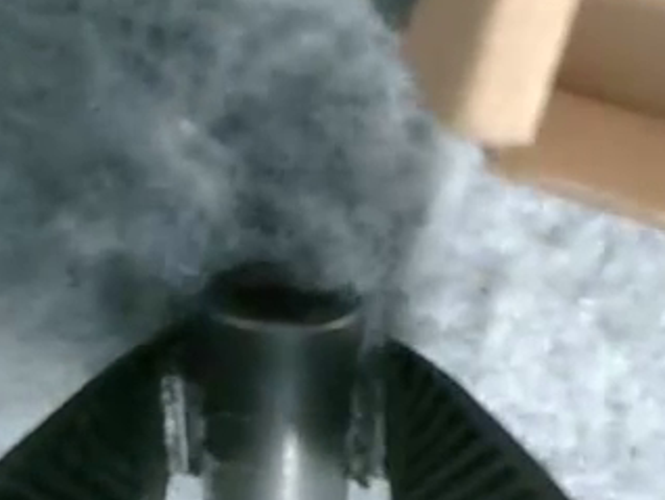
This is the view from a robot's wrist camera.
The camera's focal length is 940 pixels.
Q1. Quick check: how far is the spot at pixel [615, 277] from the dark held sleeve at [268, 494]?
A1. 4.8 centimeters.

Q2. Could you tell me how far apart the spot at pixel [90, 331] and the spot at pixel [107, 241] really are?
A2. 1.2 centimeters.

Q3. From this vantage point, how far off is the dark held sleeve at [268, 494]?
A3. 10.8 centimeters.

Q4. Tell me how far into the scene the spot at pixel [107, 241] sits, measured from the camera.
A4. 11.2 centimeters.

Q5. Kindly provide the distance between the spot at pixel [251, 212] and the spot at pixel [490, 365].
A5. 3.5 centimeters.

